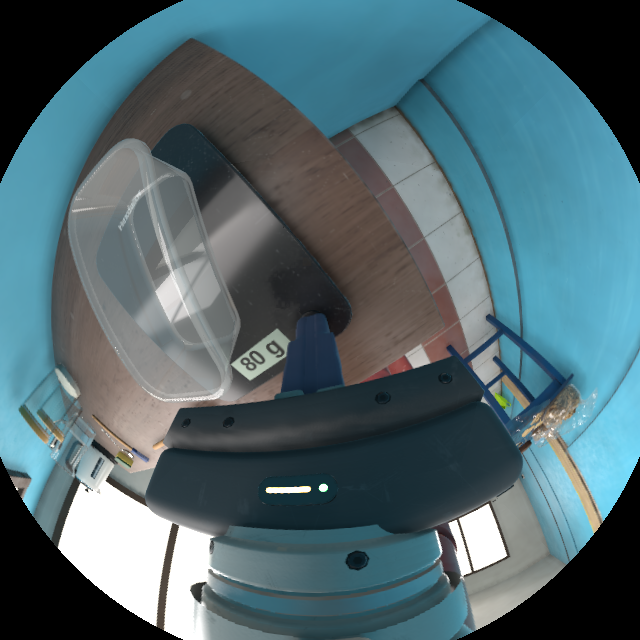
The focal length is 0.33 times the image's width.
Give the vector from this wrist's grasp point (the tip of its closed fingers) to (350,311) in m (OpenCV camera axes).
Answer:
(0.027, -0.012, 0.003)

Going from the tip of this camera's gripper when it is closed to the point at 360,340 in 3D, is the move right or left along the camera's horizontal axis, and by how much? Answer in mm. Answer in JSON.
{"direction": "right", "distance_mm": 41}

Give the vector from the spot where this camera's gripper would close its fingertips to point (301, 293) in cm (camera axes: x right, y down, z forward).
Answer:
(-0.9, -2.4, -0.5)

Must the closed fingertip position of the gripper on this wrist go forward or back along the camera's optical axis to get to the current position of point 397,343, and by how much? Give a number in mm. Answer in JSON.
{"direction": "forward", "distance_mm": 40}

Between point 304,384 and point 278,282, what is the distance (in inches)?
3.15

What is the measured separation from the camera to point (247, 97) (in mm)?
88

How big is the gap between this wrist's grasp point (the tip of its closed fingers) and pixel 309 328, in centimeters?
2.1

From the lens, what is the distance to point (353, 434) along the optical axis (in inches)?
1.90

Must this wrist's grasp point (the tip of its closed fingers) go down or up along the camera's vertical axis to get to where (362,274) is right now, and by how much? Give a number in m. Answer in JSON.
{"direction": "up", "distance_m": 0.041}

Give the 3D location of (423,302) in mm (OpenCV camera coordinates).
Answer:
(93, -16, 173)

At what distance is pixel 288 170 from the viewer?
12.2 cm

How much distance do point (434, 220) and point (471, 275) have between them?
414mm

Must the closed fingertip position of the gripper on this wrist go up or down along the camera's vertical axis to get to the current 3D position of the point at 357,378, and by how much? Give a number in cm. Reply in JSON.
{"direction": "down", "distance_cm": 5.6}

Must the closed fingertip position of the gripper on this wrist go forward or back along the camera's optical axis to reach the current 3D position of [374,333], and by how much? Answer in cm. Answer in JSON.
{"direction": "forward", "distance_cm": 3.3}

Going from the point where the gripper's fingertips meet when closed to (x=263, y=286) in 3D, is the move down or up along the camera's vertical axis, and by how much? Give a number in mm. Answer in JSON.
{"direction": "up", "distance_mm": 29}

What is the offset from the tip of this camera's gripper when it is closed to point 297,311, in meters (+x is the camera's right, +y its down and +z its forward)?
(-0.012, -0.012, 0.001)

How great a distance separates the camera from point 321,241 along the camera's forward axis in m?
0.148

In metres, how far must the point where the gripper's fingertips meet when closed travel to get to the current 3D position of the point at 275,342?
0.036

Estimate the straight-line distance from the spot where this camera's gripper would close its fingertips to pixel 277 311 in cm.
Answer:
2.9

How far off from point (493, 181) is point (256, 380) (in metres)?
1.017
